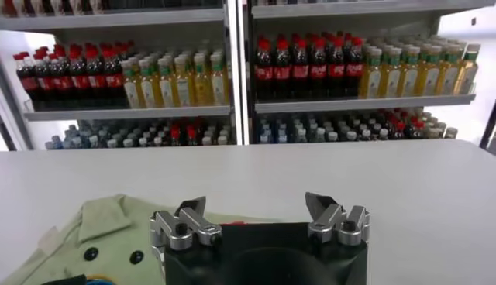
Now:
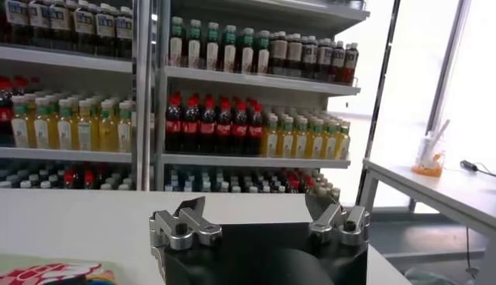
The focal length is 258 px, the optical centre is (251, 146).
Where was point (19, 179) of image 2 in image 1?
[137, 136]
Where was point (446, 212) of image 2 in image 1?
out of view
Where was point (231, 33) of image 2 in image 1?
out of view
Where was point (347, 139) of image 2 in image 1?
[473, 67]
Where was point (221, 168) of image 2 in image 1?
[313, 114]
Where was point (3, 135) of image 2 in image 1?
[120, 98]
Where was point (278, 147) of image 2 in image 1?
[381, 85]
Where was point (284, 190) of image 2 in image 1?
[386, 134]
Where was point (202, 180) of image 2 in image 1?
[296, 127]
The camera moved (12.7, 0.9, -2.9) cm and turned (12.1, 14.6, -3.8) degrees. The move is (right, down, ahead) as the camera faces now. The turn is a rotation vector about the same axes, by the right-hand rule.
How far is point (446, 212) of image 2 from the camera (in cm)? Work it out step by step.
Same point in image 1: out of view, so can't triangulate
Depth by eye ≈ 73.2 cm
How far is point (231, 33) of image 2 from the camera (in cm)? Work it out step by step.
Same point in image 1: out of view, so can't triangulate
Depth by eye ≈ 107.5 cm
